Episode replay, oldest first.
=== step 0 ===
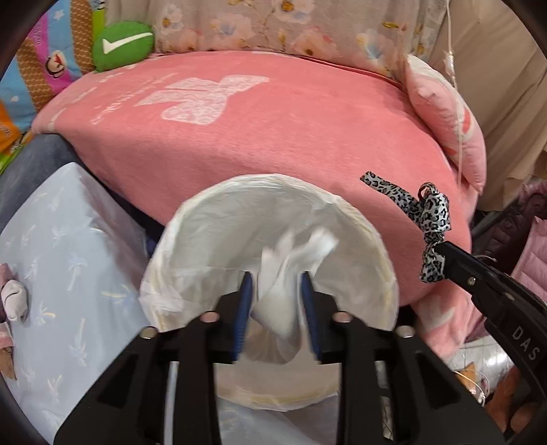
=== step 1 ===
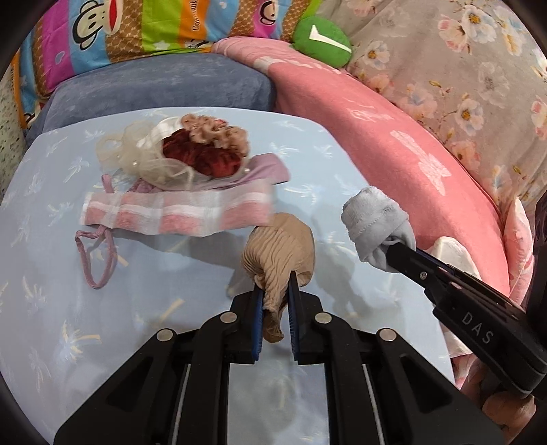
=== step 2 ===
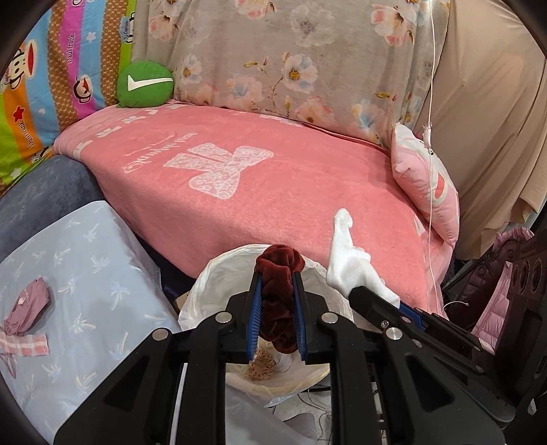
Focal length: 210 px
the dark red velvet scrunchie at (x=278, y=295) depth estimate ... 10 centimetres
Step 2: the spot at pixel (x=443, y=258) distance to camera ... 60 centimetres
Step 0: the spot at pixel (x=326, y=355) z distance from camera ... 6 centimetres
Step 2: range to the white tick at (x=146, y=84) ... 77 centimetres
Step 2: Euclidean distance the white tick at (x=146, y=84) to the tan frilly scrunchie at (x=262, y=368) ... 130 centimetres
